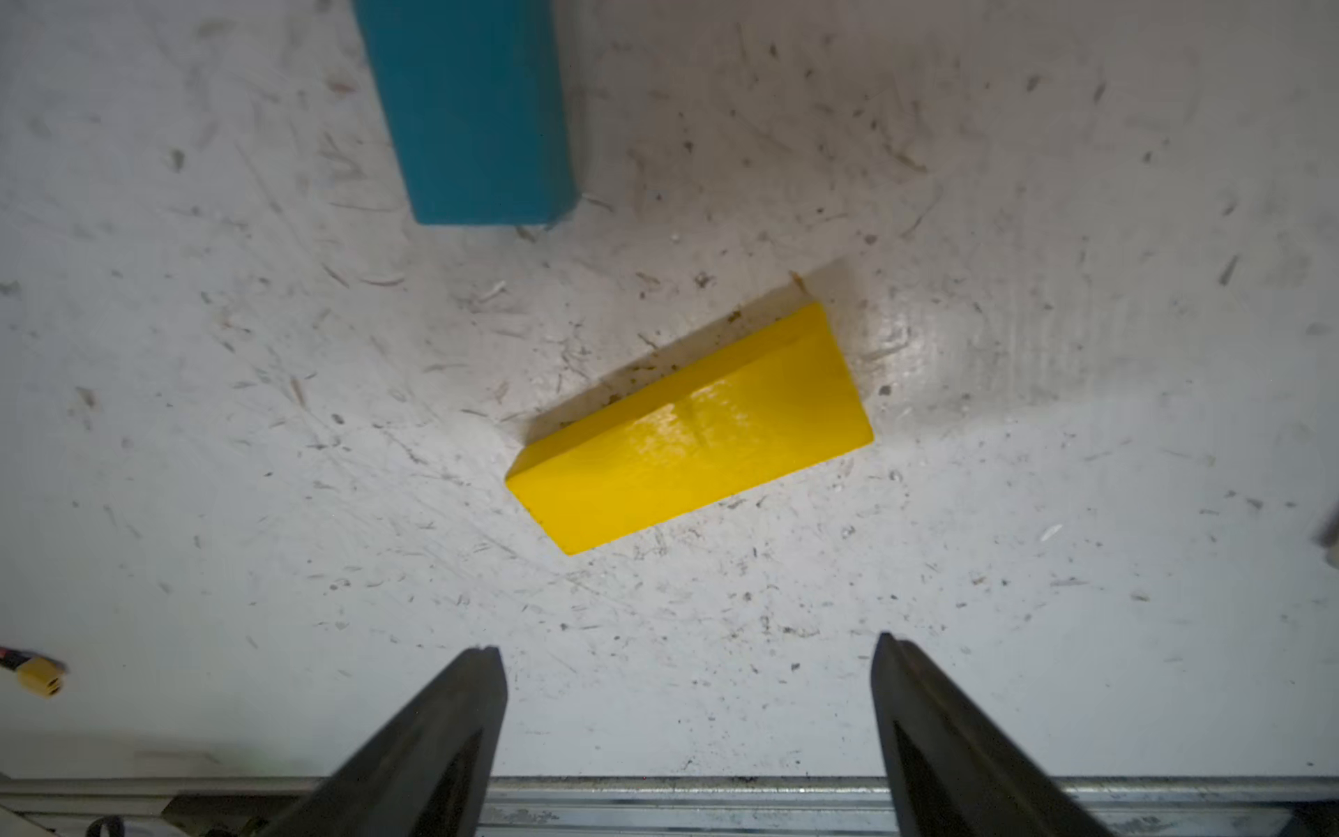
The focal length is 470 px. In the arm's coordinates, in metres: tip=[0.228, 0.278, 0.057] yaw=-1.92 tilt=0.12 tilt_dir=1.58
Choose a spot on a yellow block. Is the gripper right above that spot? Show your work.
Yellow block: at (690, 432)
Spot straight below the gripper: (692, 509)
Gap right in the image ≈ 0.000 m
Gap up in the image ≈ 0.033 m
Image right, in the arm's axes = (cos(yaw), sin(yaw)) = (cos(-1.92), sin(-1.92)) = (-0.342, -0.940)
Image up, in the arm's axes = (-sin(yaw), cos(yaw)) = (0.940, -0.342)
Move = gap right × image right + gap up × image up = 0.000 × (-0.342, -0.940) + 0.033 × (0.940, -0.342) = (0.031, -0.011) m
Target = tip + move = (0.228, 0.278) + (0.031, -0.011) = (0.259, 0.267) m
Length of the move = √(0.031² + (-0.011)²) = 0.033 m
Lined up (within 0.02 m)? 0.033 ≥ 0.02, so no
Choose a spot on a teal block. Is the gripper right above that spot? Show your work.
Teal block: at (473, 109)
Spot straight below the gripper: (692, 509)
Gap right in the image ≈ -0.040 m
Gap up in the image ≈ 0.094 m
Image right, in the arm's axes = (cos(yaw), sin(yaw)) = (cos(-1.92), sin(-1.92)) = (-0.342, -0.940)
Image up, in the arm's axes = (-sin(yaw), cos(yaw)) = (0.940, -0.342)
Move = gap right × image right + gap up × image up = -0.040 × (-0.342, -0.940) + 0.094 × (0.940, -0.342) = (0.102, 0.005) m
Target = tip + move = (0.228, 0.278) + (0.102, 0.005) = (0.330, 0.283) m
Length of the move = √(0.102² + 0.005²) = 0.102 m
Lined up (within 0.02 m)? 0.102 ≥ 0.02, so no
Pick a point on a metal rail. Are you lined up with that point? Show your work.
Metal rail: at (723, 798)
Spot straight below the gripper: (692, 509)
Gap right in the image ≈ 0.019 m
Gap up in the image ≈ -0.162 m
Image right, in the arm's axes = (cos(yaw), sin(yaw)) = (cos(-1.92), sin(-1.92)) = (-0.342, -0.940)
Image up, in the arm's axes = (-sin(yaw), cos(yaw)) = (0.940, -0.342)
Move = gap right × image right + gap up × image up = 0.019 × (-0.342, -0.940) + (-0.162) × (0.940, -0.342) = (-0.159, 0.038) m
Target = tip + move = (0.228, 0.278) + (-0.159, 0.038) = (0.069, 0.316) m
Length of the move = √((-0.159)² + 0.038²) = 0.163 m
Lined up (within 0.02 m)? 0.163 ≥ 0.02, so no
